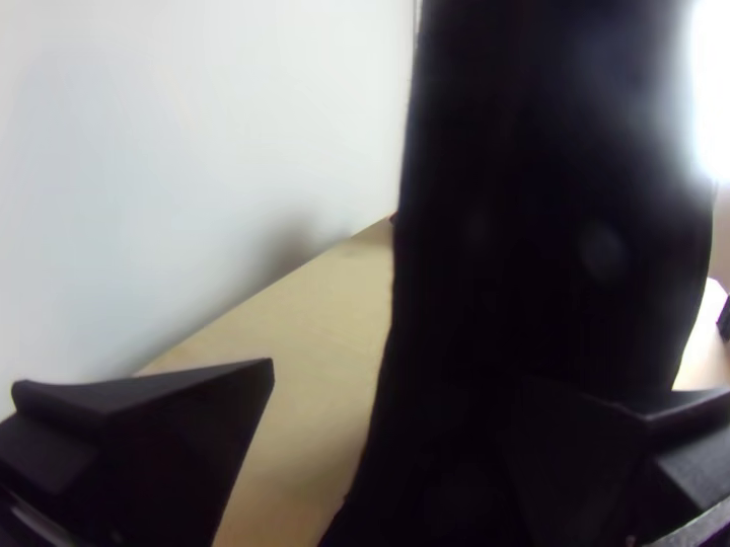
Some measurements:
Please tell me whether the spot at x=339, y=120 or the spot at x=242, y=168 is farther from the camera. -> the spot at x=339, y=120
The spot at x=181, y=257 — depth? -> 43.9 cm
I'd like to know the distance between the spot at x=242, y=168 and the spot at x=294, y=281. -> 20.3 cm
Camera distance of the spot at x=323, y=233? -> 74.6 cm
